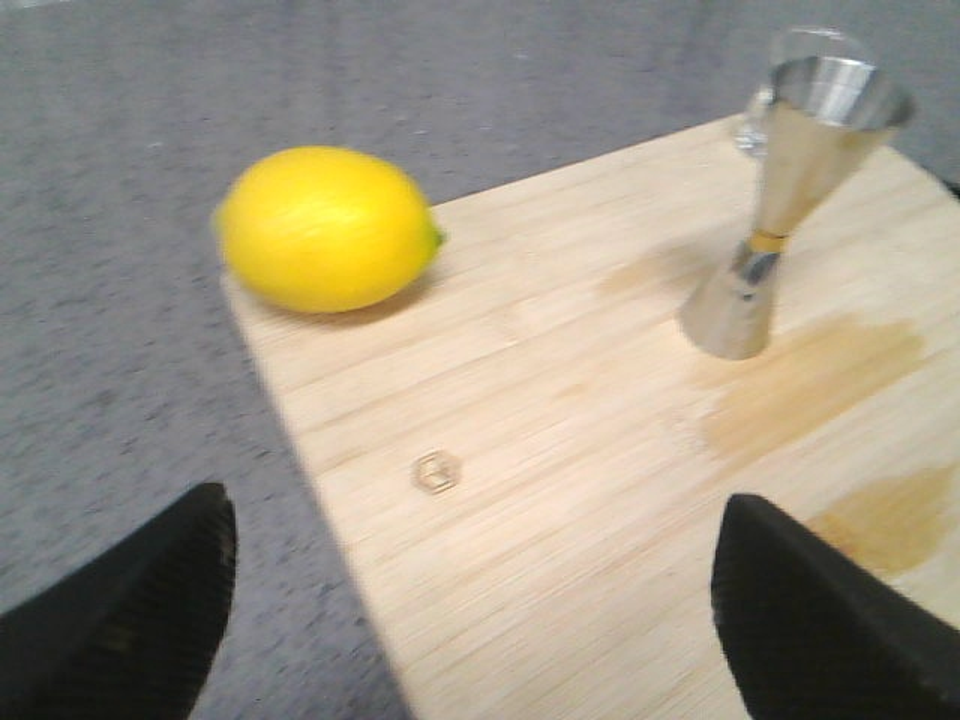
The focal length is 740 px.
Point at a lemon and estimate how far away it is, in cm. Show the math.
Location: (324, 228)
Edge pixels: (232, 269), (417, 187)
Size in the image = sqrt((417 - 232)^2 + (269 - 187)^2) = 202 px
Physical size: about 8.0 cm
Distance from the camera = focal length * physical size / size in the image = 740 * 8.0 / 202 = 29.3 cm
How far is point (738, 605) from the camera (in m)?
0.10
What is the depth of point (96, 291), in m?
0.34
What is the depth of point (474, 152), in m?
0.44
